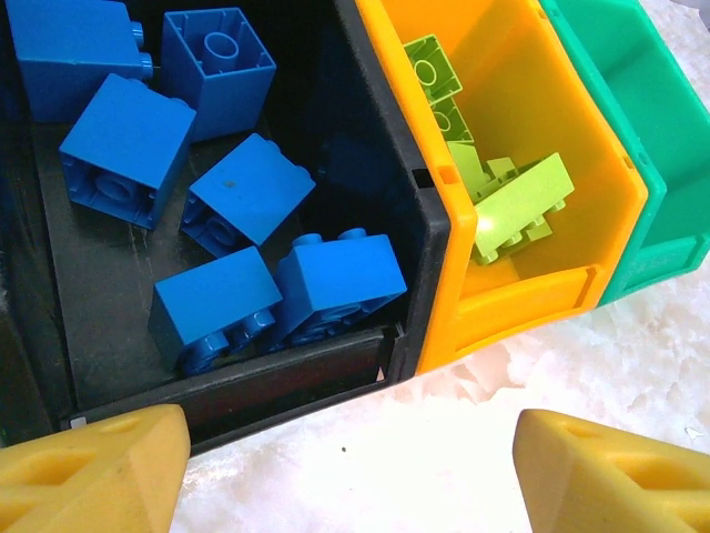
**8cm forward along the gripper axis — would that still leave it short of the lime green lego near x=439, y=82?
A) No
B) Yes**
B)

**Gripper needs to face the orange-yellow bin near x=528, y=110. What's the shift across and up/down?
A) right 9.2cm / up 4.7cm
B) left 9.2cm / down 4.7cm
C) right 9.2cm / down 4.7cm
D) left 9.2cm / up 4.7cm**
A)

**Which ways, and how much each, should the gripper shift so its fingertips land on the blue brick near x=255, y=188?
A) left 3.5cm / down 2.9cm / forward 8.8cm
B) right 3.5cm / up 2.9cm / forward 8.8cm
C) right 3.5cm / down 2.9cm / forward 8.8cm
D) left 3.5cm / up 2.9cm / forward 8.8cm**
D)

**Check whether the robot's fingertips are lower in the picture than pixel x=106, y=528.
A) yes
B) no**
B)

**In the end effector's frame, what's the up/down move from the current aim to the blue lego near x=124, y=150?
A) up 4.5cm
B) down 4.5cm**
A)

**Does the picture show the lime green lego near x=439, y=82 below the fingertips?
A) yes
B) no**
B)

